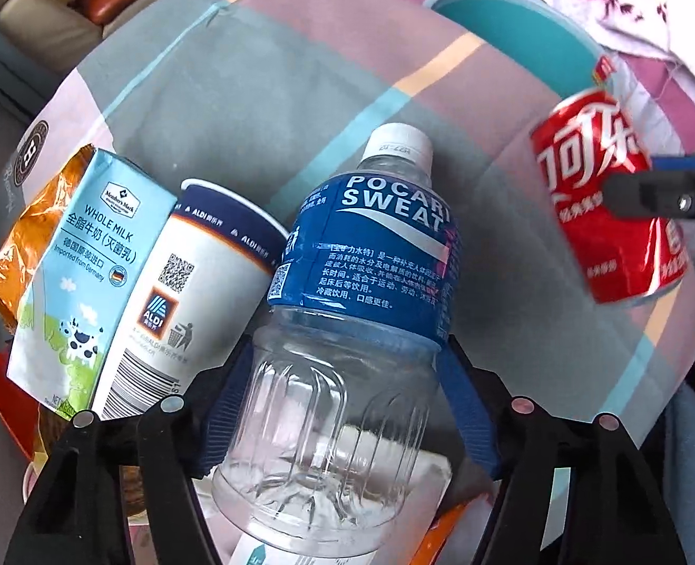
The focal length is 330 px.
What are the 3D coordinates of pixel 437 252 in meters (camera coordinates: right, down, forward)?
(0.028, -0.009, 0.098)

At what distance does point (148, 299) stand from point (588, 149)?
18.5 centimetres

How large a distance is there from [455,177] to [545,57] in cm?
36.7

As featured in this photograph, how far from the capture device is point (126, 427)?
6.7cm

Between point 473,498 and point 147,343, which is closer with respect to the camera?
point 147,343

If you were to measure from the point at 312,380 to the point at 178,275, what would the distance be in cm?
6.1

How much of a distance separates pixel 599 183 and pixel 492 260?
0.065 meters

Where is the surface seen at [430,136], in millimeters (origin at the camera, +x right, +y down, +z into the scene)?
(45, -78, 158)

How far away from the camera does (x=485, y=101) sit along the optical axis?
0.158 m

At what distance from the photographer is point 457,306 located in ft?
0.478

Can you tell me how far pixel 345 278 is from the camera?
9.1cm

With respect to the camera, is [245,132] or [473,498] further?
[245,132]

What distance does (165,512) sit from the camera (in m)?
0.042

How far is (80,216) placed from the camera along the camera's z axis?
0.328ft

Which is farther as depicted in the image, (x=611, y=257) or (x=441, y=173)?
(x=441, y=173)

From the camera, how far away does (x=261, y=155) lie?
16.8 cm

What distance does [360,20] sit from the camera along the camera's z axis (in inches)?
6.99
